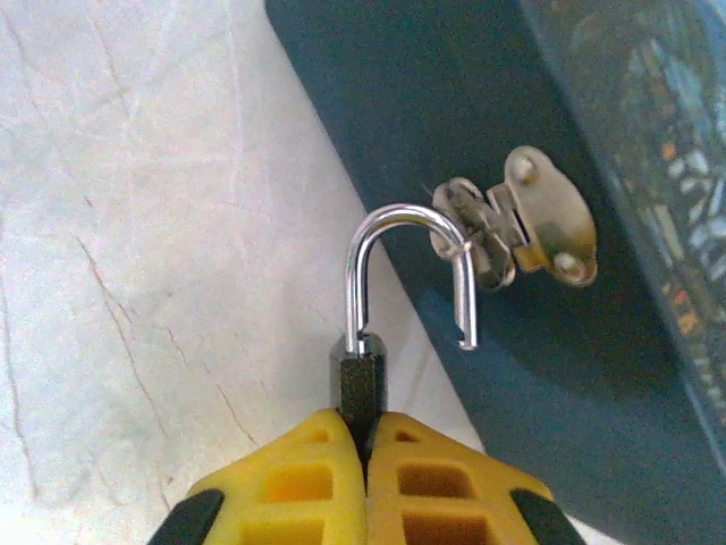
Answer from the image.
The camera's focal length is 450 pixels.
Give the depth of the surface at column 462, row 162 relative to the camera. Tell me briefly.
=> 7.7 centimeters.
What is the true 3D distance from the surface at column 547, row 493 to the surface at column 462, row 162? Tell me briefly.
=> Approximately 5.3 centimeters.
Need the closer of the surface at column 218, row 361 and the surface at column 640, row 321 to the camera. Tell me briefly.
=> Should be the surface at column 640, row 321.
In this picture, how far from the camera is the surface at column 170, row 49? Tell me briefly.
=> 11.0 centimeters from the camera.
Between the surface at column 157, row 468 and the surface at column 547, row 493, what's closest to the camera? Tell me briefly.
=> The surface at column 547, row 493.
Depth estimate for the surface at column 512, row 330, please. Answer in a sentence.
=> I'd say 9.0 centimeters.
